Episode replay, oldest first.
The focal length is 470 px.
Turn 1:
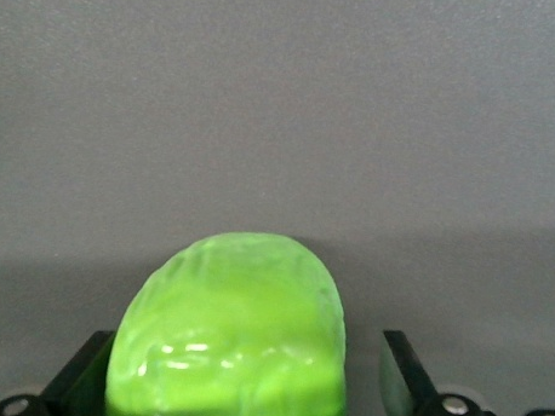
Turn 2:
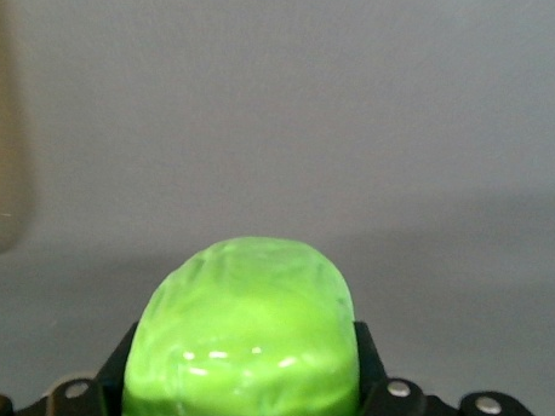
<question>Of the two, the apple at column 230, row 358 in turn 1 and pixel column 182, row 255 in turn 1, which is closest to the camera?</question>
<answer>I'd say the apple at column 230, row 358 in turn 1.</answer>
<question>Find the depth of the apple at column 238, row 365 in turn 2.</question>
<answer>119 millimetres from the camera.</answer>
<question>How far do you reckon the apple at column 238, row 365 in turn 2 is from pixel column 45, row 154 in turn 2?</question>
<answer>approx 190 millimetres</answer>
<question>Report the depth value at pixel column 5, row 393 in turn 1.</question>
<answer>Depth: 185 millimetres.</answer>
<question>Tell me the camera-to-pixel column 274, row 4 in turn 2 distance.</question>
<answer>239 millimetres or so.</answer>
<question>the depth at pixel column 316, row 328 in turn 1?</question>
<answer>Roughly 121 millimetres.</answer>
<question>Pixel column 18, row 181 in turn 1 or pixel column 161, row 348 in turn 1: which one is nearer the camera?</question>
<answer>Pretty sure it's pixel column 161, row 348 in turn 1.</answer>
